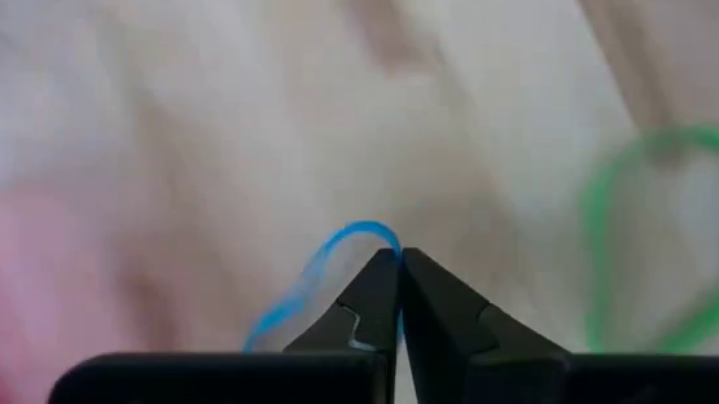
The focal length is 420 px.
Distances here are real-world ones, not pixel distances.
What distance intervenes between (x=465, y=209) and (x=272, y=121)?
6.0 cm

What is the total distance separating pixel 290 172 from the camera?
12.2 centimetres

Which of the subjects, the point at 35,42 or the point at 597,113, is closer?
the point at 597,113

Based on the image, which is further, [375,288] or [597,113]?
[597,113]

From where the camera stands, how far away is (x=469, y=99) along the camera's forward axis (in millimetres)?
113

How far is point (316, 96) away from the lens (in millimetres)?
119

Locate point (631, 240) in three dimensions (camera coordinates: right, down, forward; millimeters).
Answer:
(73, 10, 110)

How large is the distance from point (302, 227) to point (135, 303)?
0.060 metres

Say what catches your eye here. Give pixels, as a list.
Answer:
- green band (676, 238)
- blue band (328, 266)

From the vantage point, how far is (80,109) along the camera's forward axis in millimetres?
130

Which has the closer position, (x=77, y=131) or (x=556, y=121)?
(x=556, y=121)

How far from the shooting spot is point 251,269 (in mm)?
126

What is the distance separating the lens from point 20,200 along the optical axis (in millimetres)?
136

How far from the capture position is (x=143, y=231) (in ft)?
0.427

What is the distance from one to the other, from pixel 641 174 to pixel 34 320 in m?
0.189

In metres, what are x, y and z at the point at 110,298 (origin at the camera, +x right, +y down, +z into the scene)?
(-0.078, 0.030, 0.133)

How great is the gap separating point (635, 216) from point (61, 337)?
0.177m

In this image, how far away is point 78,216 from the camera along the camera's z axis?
0.436ft
